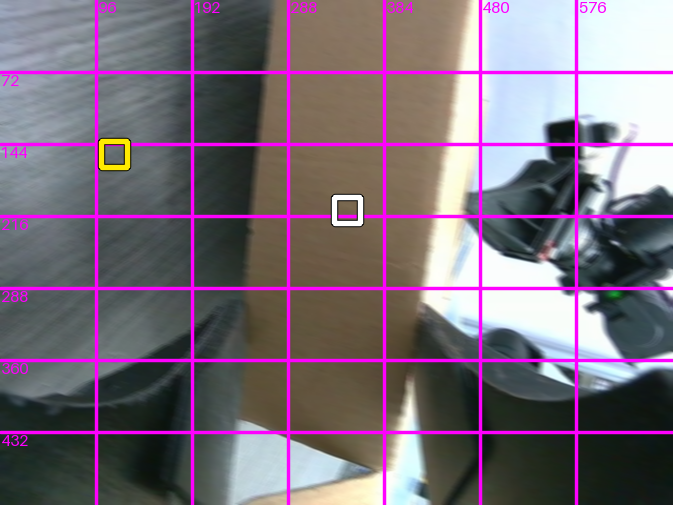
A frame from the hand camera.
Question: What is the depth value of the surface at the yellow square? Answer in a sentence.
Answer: It's about 13.6 cm away.

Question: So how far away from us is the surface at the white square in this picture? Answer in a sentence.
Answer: The depth is 12.5 cm.

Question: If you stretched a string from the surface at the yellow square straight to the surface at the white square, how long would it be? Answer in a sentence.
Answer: My estimate is 8.0 cm.

